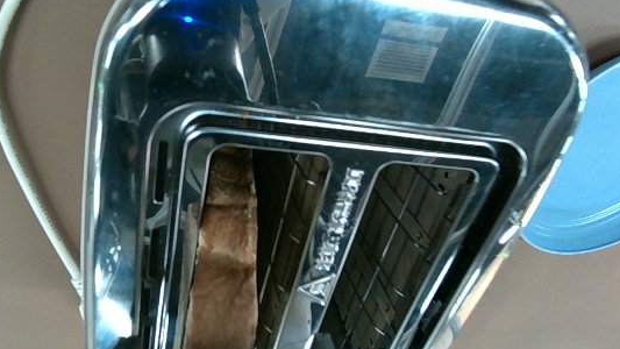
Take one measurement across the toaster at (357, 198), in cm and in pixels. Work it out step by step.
Physical span ≈ 14.9 cm
Opposite edges: (85, 185), (534, 207)
Apparent span = sqrt((534 - 85)^2 + (207 - 185)^2) = 450 px
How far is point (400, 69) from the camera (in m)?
0.117
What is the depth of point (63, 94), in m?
0.289
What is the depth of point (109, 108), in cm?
11.5
